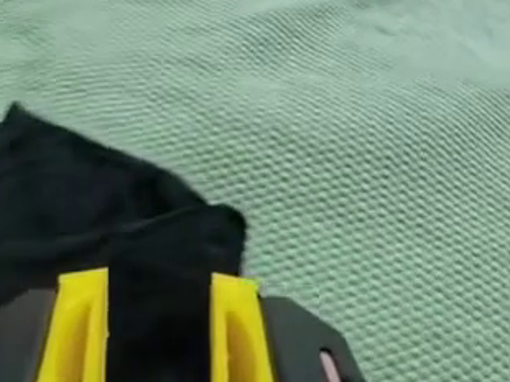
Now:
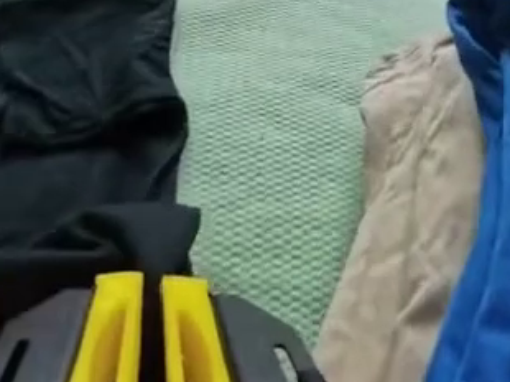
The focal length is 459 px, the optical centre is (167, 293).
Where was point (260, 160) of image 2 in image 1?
out of view
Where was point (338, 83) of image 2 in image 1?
out of view
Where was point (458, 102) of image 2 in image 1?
out of view
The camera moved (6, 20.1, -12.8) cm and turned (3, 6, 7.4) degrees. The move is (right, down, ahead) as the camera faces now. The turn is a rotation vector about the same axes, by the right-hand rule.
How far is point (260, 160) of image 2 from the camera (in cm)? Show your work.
In image 1: out of view, so can't triangulate
Estimated depth ≈ 35.0 cm
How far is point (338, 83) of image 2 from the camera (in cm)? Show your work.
In image 1: out of view, so can't triangulate
Estimated depth ≈ 39.3 cm
